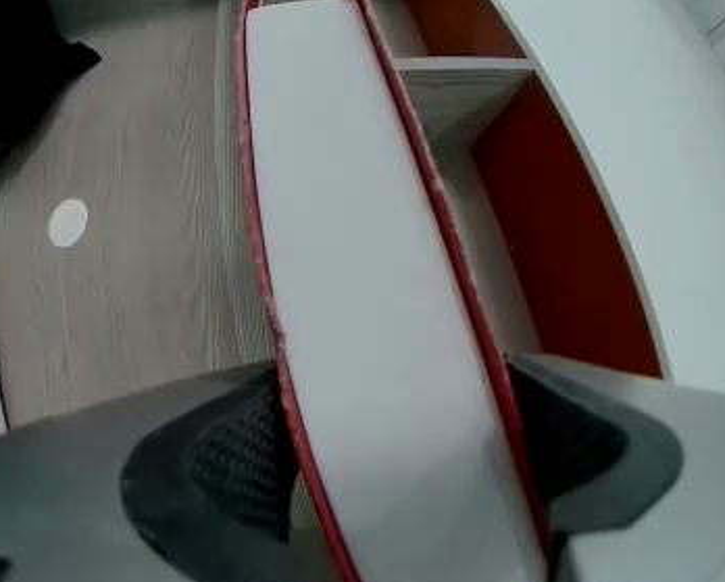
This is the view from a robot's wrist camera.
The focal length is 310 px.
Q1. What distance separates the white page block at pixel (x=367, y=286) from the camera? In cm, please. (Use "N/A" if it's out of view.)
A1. ~10.3 cm.

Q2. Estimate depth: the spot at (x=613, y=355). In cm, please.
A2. ~21.1 cm.

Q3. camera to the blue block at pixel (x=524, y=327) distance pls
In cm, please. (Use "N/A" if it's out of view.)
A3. N/A

